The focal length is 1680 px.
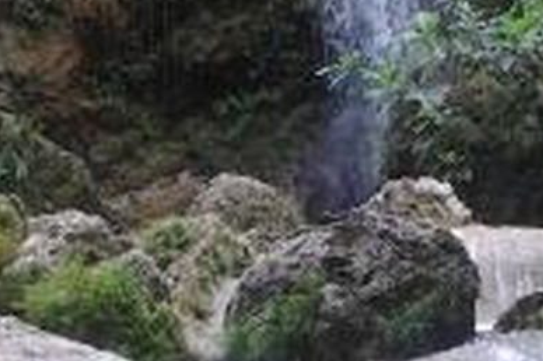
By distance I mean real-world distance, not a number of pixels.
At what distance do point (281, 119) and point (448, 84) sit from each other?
1711mm

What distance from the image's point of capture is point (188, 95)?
1107 centimetres

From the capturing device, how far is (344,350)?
6.46 metres

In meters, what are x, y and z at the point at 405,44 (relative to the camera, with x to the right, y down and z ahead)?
(0.74, -0.76, 9.32)

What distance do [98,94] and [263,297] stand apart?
482cm

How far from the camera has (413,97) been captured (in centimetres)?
881

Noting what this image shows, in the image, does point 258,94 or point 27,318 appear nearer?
point 27,318

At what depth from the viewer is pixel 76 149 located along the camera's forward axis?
10972mm

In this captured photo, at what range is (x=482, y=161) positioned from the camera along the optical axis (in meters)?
8.43

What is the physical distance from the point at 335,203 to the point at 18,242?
3.11 meters

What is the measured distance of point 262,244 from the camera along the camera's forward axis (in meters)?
7.86

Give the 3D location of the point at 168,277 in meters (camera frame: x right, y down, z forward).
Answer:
(-0.44, 0.42, 7.20)

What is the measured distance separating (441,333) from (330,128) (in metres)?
3.62

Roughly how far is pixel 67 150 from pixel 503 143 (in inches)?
135

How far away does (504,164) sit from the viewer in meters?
8.44

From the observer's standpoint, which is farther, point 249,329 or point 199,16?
point 199,16

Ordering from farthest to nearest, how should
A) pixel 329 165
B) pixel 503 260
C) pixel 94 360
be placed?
pixel 329 165 → pixel 503 260 → pixel 94 360

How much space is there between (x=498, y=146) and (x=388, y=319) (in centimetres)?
221

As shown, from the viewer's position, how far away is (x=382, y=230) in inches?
262

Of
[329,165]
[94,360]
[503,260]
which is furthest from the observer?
[329,165]

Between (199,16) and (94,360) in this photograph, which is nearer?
(94,360)

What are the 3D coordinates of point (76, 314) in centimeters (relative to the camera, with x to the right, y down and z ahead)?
(-74, 51, 638)

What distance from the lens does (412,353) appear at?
255 inches
